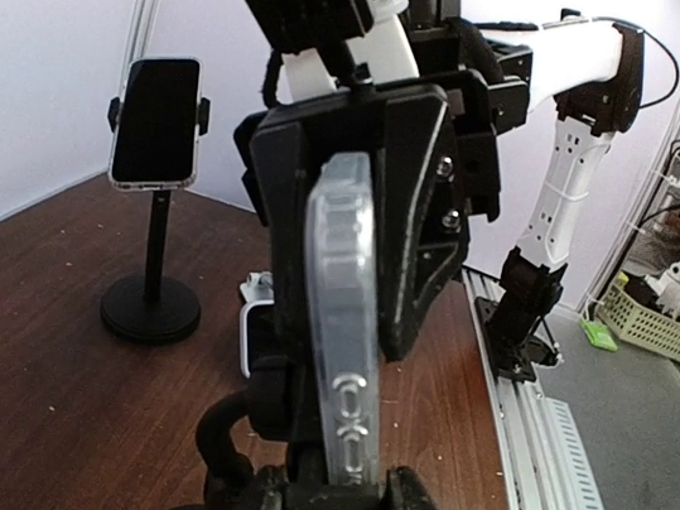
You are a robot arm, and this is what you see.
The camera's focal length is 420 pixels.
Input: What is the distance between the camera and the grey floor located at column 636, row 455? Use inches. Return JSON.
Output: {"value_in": 16.9}
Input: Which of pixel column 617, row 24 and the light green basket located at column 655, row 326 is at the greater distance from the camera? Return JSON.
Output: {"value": "light green basket located at column 655, row 326"}
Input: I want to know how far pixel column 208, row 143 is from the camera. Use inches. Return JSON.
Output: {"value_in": 30.3}
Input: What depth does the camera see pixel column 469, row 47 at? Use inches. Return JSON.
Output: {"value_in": 8.4}
